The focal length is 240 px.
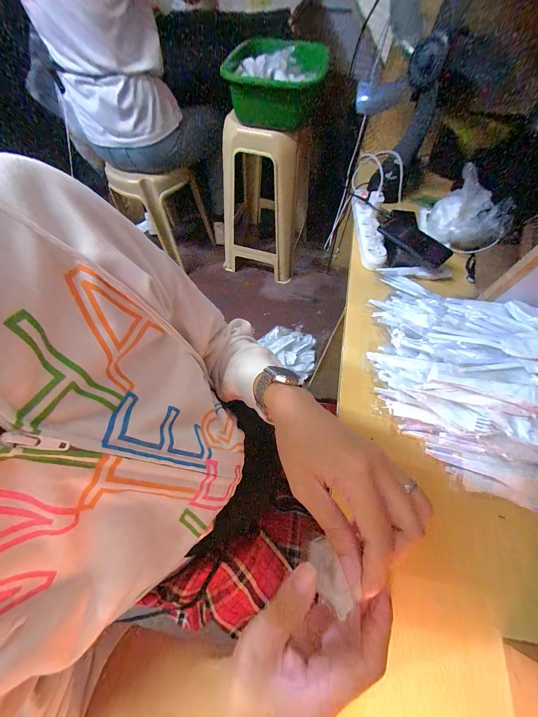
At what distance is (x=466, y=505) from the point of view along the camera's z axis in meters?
0.35

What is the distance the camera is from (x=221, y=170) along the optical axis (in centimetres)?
97.6

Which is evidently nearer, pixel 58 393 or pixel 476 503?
pixel 58 393

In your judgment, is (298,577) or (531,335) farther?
(531,335)

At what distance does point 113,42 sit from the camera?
2.018ft

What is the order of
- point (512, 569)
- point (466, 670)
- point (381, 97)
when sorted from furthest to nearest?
point (381, 97), point (512, 569), point (466, 670)

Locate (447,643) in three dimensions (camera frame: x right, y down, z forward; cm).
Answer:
(21.7, 34.6, 29.5)

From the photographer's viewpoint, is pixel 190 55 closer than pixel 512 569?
No

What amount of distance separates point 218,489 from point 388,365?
0.35 m

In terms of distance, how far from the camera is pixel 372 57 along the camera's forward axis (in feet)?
1.98

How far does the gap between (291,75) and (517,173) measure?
687 millimetres

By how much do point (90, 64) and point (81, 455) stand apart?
105.8cm

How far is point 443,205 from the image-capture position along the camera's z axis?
57.0cm

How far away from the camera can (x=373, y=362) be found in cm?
44.4

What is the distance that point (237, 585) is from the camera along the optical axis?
13.70 inches

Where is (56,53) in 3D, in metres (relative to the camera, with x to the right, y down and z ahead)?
(-0.569, -0.817, 0.652)

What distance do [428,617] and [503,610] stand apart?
0.295 ft

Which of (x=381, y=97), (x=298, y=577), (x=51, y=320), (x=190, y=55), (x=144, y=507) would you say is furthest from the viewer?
(x=190, y=55)

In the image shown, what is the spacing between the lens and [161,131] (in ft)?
2.54

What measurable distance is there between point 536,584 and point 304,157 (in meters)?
1.20

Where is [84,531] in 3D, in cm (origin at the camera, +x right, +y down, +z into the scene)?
(-12.1, 11.4, 16.0)

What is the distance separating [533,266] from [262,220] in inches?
45.81

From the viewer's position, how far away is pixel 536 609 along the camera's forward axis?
30.5cm
